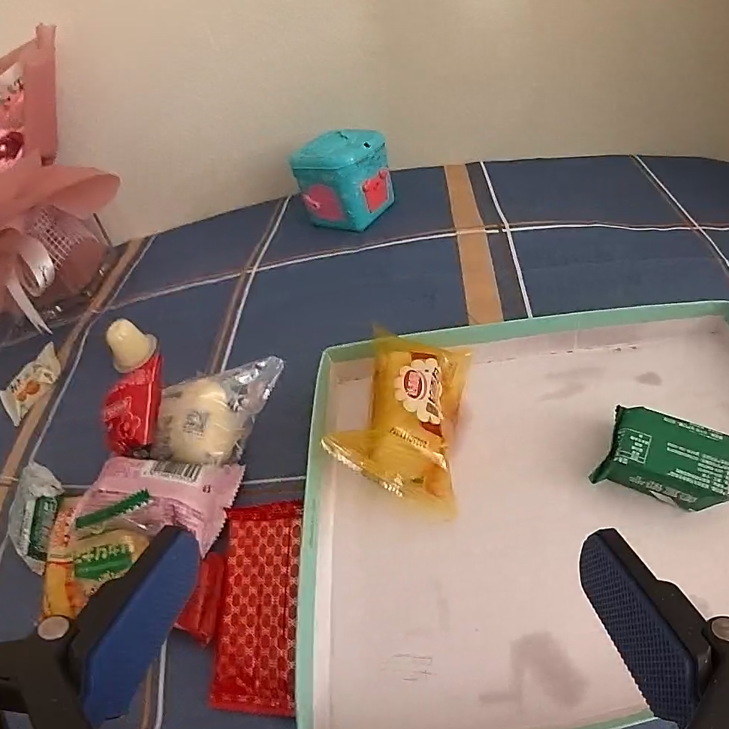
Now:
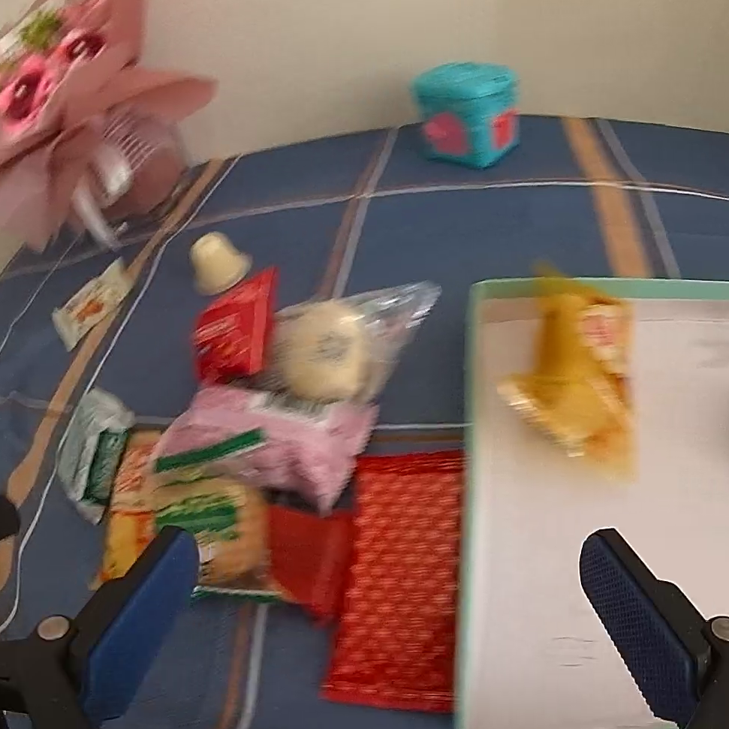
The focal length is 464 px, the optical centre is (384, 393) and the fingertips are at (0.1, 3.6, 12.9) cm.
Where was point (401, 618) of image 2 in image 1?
[263, 639]
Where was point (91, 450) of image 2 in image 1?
[30, 514]
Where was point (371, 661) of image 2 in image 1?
[242, 675]
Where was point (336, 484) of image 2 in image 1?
[210, 532]
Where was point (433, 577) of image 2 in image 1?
[286, 605]
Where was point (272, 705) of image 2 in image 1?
[174, 715]
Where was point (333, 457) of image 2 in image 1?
[204, 511]
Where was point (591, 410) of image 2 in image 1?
[409, 456]
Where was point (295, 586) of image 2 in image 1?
[181, 616]
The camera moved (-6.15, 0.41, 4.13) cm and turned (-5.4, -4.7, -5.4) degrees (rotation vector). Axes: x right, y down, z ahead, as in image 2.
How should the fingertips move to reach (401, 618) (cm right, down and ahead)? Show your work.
Match in image 1: (263, 639)
Lens distortion: too large to triangulate
Depth ≈ 17.8 cm
Right of the camera ≈ 0.7 cm
Down from the camera ≈ 9.4 cm
From the fingertips = (right, down, depth) - fingertips = (0.7, 9.4, 17.8) - (0.1, 3.6, 12.9) = (0.6, 5.8, 4.9) cm
Between the fingers? no
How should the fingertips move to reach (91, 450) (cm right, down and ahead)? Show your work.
Match in image 1: (30, 514)
Lens distortion: too large to triangulate
Depth ≈ 23.2 cm
Right of the camera ≈ -17.2 cm
Down from the camera ≈ 3.4 cm
From the fingertips = (right, down, depth) - fingertips = (-17.2, 3.4, 23.2) - (0.1, 3.6, 12.9) = (-17.3, -0.2, 10.3) cm
Between the fingers? no
